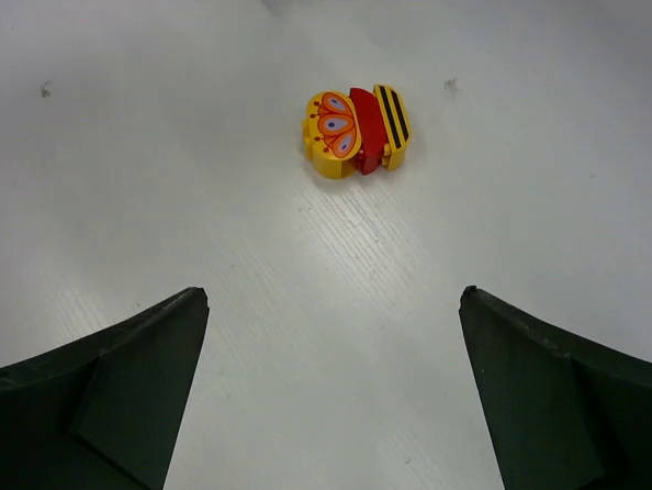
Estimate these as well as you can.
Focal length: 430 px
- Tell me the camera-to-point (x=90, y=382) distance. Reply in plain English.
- I'd estimate 82 millimetres.
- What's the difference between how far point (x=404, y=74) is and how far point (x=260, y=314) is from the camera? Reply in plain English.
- Approximately 67 millimetres.
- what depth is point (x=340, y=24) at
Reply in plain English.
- Around 399 millimetres.
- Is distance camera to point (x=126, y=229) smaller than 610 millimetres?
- yes
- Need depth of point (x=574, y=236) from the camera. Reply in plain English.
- Approximately 336 millimetres.
